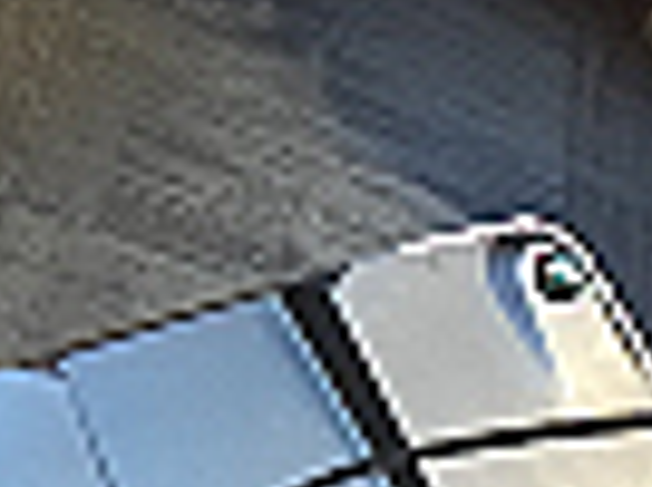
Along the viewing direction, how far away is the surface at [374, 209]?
Around 996 millimetres.

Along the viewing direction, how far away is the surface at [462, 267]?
Around 648 millimetres.

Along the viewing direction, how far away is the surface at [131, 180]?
Around 855 millimetres.

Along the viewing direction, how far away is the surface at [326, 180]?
Around 977 millimetres.

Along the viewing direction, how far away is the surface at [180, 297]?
Around 838 millimetres.

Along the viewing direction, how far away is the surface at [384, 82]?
Around 1072 millimetres.

